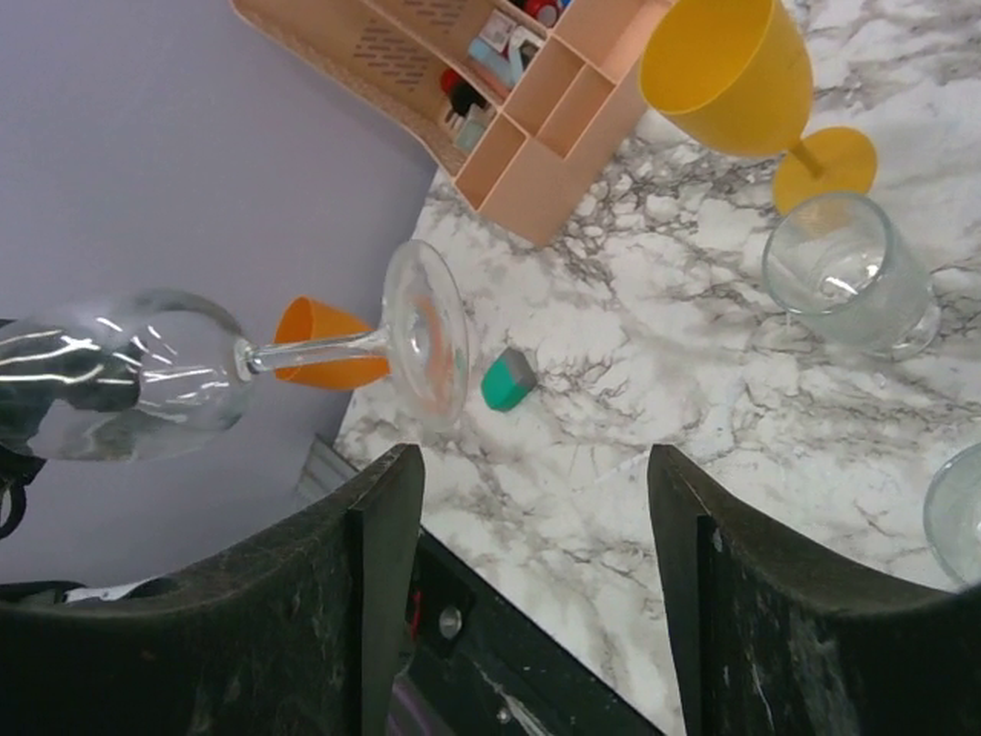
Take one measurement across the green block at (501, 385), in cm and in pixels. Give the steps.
True size: about 5.5 cm
Opposite edges: (486, 401), (526, 361)
Size in the image = sqrt((526 - 486)^2 + (401 - 361)^2) = 57 px
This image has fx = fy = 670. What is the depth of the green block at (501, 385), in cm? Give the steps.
Depth = focal length * true size / size in the image = 670 * 5.5 / 57 = 64.6 cm
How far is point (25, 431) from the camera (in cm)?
25.2
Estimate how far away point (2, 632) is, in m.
0.040
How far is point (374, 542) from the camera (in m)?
0.107
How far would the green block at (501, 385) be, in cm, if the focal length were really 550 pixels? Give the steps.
Depth = focal length * true size / size in the image = 550 * 5.5 / 57 = 53.1 cm
